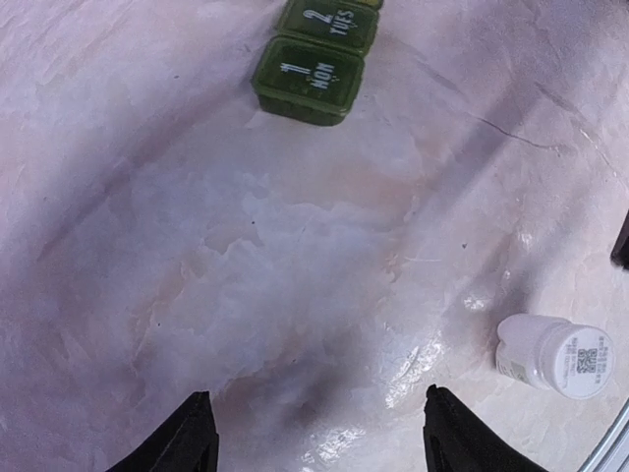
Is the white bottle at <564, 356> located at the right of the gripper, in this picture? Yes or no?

yes

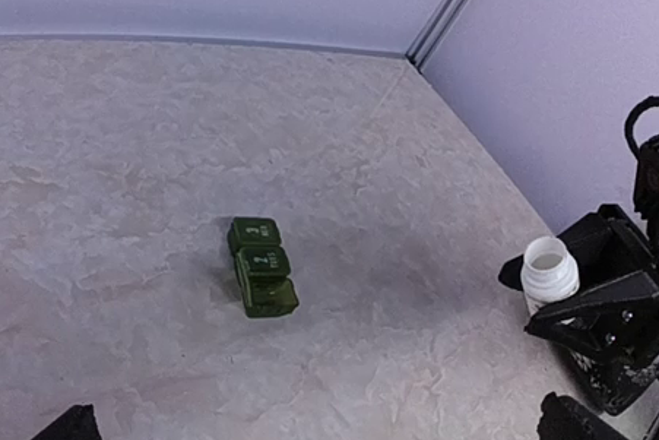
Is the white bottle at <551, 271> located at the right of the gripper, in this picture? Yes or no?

yes

